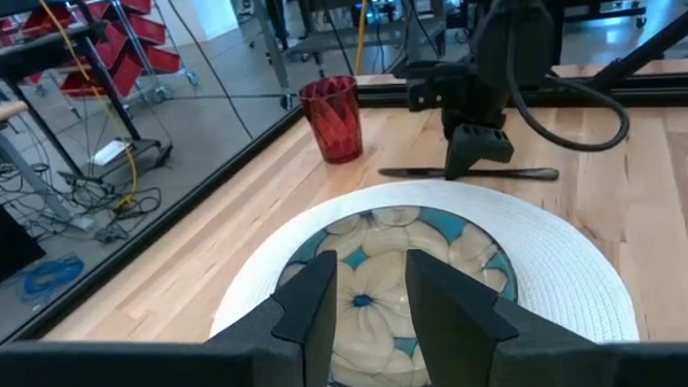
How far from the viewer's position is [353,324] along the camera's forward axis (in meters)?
0.33

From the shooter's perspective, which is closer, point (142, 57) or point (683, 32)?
point (683, 32)

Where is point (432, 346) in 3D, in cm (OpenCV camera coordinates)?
(2.0, 3.5, 8.4)

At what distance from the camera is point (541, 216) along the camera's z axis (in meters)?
0.39

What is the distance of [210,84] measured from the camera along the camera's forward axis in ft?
14.37

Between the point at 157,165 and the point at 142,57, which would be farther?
the point at 142,57

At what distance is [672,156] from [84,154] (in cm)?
359.1

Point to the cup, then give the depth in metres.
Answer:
(332, 116), 0.543 metres

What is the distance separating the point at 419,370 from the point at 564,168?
0.33 m

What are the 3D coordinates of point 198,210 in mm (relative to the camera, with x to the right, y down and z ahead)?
(-224, 27, 567)

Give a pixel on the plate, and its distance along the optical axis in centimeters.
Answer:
[470,247], 35.7 centimeters

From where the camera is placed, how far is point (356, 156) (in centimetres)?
59.2

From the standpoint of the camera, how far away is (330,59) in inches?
144.96

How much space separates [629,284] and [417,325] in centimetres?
31.3

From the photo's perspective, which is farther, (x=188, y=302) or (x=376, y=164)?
(x=376, y=164)

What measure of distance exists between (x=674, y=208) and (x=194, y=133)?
3.36 metres

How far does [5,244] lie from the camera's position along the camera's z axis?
201.7 cm

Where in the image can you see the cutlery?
(472, 173)

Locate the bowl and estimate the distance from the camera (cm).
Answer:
(372, 300), 34.2 cm

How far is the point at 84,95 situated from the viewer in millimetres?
3578

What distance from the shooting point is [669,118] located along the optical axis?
498mm
